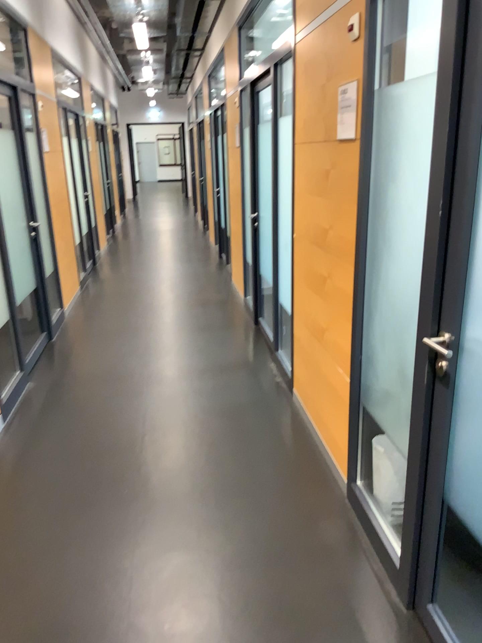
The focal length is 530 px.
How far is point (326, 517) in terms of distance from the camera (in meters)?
2.36

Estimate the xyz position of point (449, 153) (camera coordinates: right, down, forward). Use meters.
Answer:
(0.56, -0.43, 1.41)

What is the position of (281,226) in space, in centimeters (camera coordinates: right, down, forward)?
(28, -61, 366)

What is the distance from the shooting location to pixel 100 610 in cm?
189

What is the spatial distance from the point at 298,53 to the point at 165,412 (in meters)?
2.14

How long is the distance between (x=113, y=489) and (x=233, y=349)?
1893 millimetres

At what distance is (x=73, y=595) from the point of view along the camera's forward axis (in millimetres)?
1956

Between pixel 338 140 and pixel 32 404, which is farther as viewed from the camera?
pixel 32 404

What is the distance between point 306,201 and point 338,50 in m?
0.66

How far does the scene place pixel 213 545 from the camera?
2.19m

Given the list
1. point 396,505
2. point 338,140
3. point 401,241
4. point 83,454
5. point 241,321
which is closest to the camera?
point 401,241

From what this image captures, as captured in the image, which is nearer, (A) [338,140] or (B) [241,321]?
(A) [338,140]

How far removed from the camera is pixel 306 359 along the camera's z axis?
115 inches

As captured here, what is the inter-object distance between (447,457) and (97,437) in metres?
2.04

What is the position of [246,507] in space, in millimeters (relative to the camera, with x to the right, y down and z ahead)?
(27, 874, 2416)

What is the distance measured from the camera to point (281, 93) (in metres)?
3.67

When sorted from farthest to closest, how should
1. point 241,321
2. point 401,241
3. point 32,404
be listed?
point 241,321
point 32,404
point 401,241

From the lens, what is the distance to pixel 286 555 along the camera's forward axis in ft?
6.98

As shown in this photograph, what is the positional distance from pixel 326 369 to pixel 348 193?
0.87 m

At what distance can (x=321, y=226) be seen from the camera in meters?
2.54

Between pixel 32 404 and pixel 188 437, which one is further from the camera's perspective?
pixel 32 404

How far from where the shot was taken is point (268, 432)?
3064 millimetres

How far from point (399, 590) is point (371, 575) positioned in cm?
20
